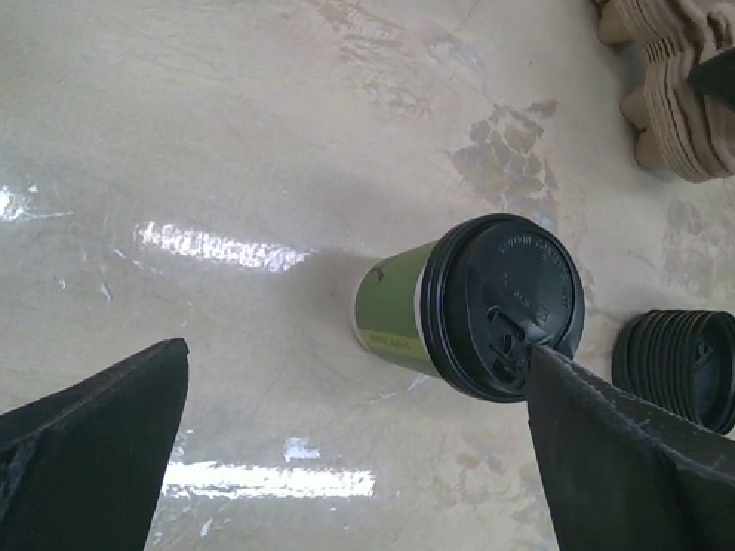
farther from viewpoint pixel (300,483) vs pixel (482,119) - Pixel (482,119).
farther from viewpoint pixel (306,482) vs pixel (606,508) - Pixel (306,482).
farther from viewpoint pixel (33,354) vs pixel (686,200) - Pixel (686,200).
